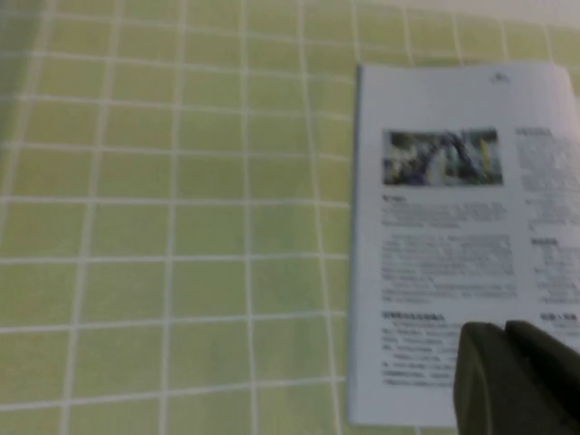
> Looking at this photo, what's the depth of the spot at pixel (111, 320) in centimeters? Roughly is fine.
32
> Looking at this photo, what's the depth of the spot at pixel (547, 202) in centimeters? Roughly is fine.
43
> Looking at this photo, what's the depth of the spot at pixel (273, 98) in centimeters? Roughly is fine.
43
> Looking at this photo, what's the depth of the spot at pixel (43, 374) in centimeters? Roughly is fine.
29
